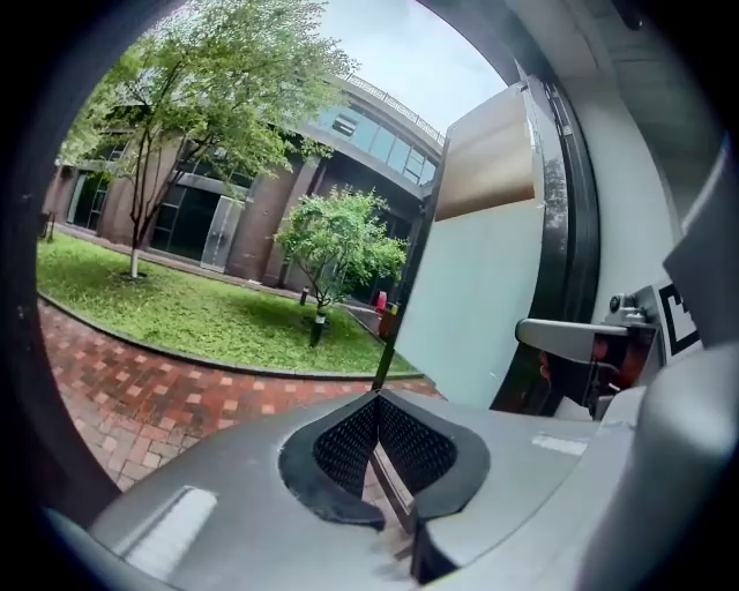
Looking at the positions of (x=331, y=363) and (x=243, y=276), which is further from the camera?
(x=243, y=276)

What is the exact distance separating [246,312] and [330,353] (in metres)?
1.721

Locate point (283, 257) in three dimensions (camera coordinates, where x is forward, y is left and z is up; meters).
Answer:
(5.474, 3.009, 1.310)

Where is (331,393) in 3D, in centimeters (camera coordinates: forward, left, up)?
(154.4, 38.9, -94.3)

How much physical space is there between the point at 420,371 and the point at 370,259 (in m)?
2.516

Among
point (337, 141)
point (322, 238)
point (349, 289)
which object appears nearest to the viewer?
point (322, 238)

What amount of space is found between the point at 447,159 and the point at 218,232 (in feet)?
22.665

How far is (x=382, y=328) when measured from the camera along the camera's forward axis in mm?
3652

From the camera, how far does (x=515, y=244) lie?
0.479m

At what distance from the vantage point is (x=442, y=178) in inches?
34.72

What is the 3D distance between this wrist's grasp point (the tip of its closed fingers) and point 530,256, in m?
0.609

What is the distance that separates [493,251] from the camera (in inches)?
21.92

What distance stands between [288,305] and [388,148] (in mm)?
7439

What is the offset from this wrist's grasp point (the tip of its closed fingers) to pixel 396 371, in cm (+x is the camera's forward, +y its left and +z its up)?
(220.1, -33.7, -99.6)

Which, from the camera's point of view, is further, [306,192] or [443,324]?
[306,192]

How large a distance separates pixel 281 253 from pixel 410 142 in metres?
6.887

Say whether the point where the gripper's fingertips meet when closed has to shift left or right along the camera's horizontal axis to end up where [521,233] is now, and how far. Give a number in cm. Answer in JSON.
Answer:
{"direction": "right", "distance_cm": 49.4}

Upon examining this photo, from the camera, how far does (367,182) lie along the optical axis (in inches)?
245.91

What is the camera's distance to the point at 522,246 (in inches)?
17.90

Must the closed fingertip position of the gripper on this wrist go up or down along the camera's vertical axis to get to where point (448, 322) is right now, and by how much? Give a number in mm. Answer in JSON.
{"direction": "down", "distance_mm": 57}

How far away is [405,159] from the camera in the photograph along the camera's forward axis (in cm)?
644.9

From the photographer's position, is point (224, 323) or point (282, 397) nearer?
point (282, 397)

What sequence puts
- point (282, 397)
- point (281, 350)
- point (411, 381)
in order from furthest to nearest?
point (411, 381), point (281, 350), point (282, 397)

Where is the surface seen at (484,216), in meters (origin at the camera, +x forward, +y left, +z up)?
(0.608, -0.463, 0.331)

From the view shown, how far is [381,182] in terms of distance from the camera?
252.76 inches

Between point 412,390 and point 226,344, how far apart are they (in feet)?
7.393

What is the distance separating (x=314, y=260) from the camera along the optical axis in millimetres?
2901
